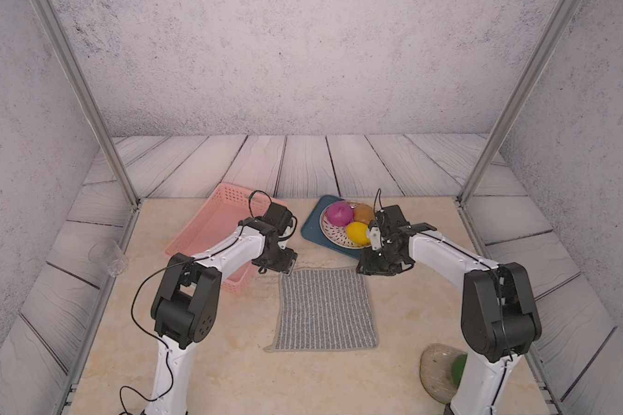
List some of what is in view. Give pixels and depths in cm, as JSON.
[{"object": "grey striped dishcloth", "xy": [327, 308], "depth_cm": 96.0}, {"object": "purple onion", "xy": [339, 213], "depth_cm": 110.8}, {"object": "white patterned bowl", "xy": [337, 235], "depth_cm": 111.9}, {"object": "clear plastic cup", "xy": [107, 254], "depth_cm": 104.4}, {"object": "teal rectangular tray", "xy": [312, 229], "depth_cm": 114.3}]
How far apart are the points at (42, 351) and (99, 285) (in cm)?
28.1
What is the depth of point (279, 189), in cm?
124.7
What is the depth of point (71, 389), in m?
0.85
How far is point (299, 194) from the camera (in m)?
1.26
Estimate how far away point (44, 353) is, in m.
0.81
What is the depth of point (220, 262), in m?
0.60
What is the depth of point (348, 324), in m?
0.93
